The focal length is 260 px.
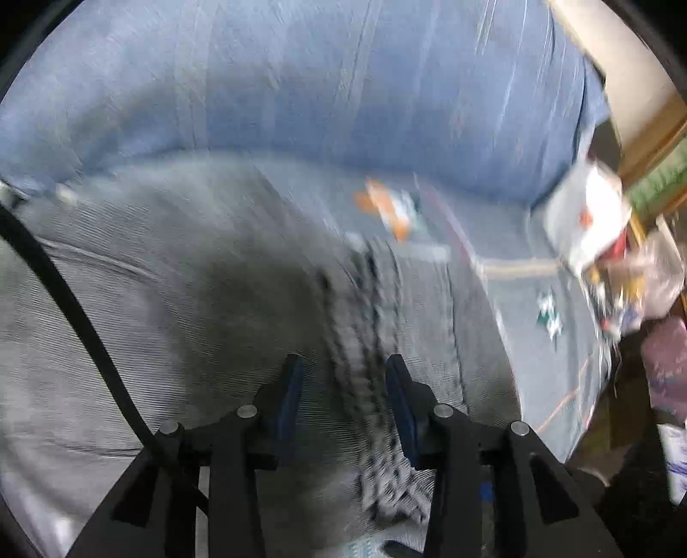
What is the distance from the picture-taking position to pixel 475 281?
24.7 cm

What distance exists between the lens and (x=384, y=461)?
123 mm

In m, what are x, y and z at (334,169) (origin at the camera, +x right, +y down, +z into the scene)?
(-0.009, -0.141, 0.274)

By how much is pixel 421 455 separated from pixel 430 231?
23.5 cm

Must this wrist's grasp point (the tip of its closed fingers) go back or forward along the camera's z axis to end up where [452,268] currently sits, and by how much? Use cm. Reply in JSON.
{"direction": "forward", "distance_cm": 10.7}

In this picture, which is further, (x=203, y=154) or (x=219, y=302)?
(x=203, y=154)

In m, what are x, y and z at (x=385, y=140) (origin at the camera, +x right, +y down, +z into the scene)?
(0.051, -0.183, 0.272)

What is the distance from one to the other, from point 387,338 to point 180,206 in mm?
174

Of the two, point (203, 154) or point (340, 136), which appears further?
point (340, 136)

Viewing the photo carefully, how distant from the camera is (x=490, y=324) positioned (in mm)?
223

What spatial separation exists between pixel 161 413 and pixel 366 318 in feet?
0.424

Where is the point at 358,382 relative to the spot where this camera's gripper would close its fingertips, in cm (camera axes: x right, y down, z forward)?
(0.9, 1.5, 1.3)

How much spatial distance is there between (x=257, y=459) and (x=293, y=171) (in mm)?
244

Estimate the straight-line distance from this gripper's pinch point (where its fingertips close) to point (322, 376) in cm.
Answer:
1.7

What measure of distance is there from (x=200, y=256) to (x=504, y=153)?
442 millimetres

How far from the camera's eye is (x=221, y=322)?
130 mm

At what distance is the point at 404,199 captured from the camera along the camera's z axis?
28.2 cm

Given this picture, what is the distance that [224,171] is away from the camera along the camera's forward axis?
0.660 ft

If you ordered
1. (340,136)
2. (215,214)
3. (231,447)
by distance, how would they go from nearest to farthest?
(231,447) → (215,214) → (340,136)

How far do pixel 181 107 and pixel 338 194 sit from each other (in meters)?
0.181

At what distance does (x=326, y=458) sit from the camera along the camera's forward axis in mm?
117

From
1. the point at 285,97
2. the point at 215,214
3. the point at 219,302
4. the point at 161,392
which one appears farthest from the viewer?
the point at 285,97

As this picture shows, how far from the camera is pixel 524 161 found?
345mm

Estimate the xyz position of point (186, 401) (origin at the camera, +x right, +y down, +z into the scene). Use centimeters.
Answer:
(-7.3, 5.1, 10.1)

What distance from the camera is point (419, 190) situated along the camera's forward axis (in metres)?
0.309

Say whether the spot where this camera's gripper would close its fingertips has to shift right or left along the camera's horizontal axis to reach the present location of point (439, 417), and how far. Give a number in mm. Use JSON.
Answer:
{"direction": "right", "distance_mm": 31}

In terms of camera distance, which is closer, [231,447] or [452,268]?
[231,447]
